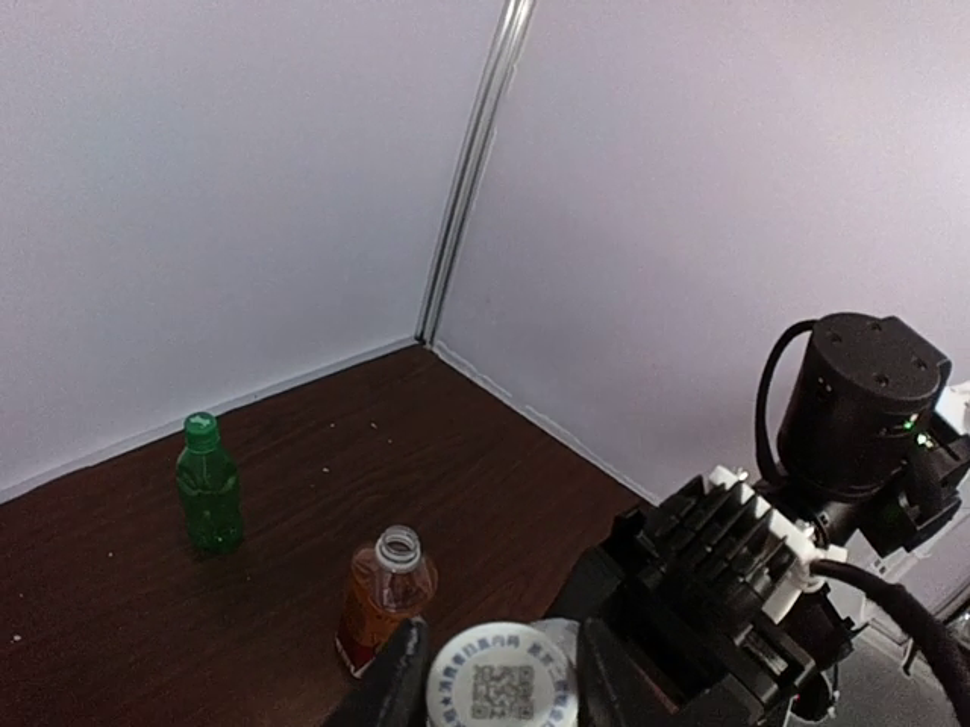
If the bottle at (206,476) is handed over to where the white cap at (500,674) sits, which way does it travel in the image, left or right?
right
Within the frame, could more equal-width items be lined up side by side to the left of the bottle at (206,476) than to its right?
no
